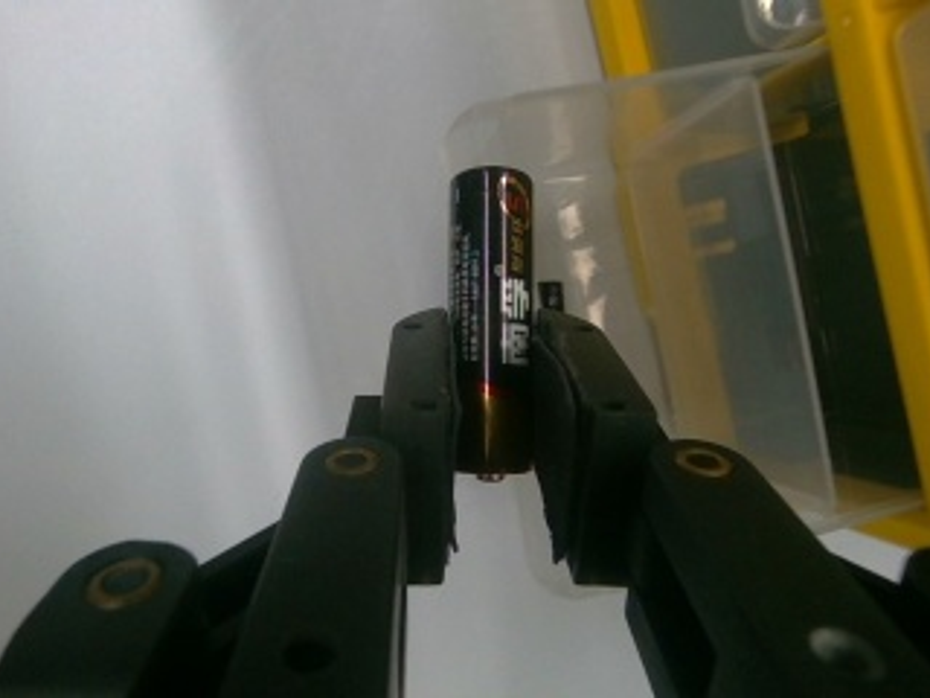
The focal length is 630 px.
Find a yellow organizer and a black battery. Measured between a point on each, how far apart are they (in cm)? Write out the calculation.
Yellow organizer: at (905, 292), depth ≈ 14.8 cm
Black battery: at (489, 309), depth ≈ 10.4 cm
Gap across the image ≈ 10.2 cm
Depth gap = 14.8 - 10.4 = 4.4 cm
Distance = sqrt(gap across the image^2 + depth gap^2) = sqrt(10.2^2 + 4.4^2) = 11.1 cm
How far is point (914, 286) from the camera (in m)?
0.15
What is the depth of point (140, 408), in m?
0.23
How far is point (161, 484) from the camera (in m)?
0.23
